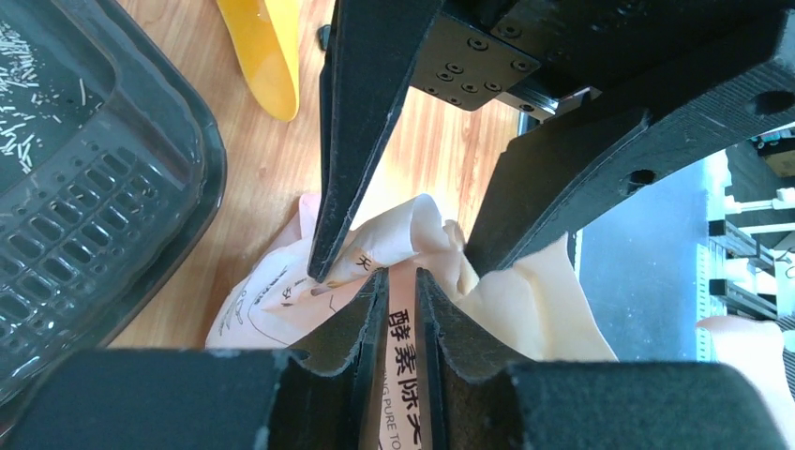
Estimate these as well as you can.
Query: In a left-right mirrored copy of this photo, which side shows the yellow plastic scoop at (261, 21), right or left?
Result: Right
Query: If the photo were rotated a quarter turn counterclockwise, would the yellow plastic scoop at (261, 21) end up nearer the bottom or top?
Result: Bottom
